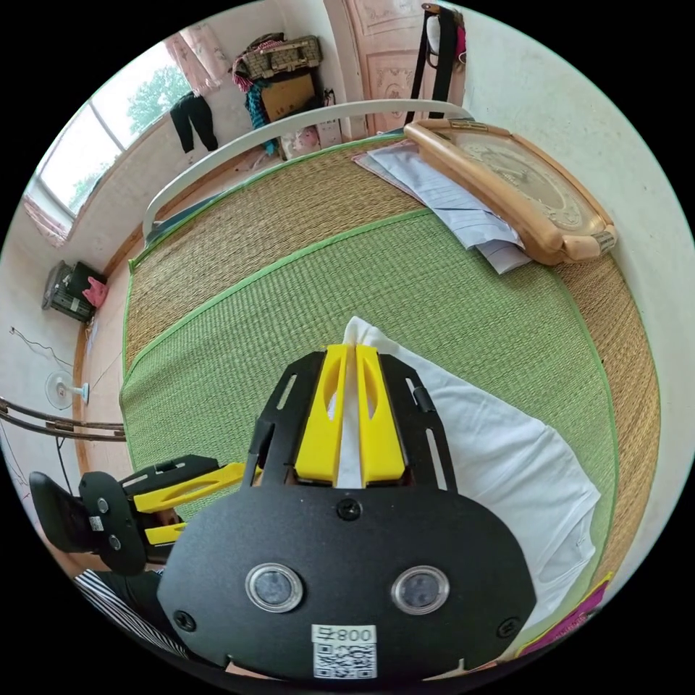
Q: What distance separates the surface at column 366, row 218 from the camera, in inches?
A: 9.1 inches
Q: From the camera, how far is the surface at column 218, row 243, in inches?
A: 10.1 inches
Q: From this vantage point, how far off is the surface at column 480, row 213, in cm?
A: 18.2 centimetres
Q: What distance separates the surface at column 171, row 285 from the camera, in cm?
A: 24.9 centimetres
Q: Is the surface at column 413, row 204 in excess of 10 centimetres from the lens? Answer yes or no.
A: Yes
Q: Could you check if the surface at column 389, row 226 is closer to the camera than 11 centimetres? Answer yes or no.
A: No
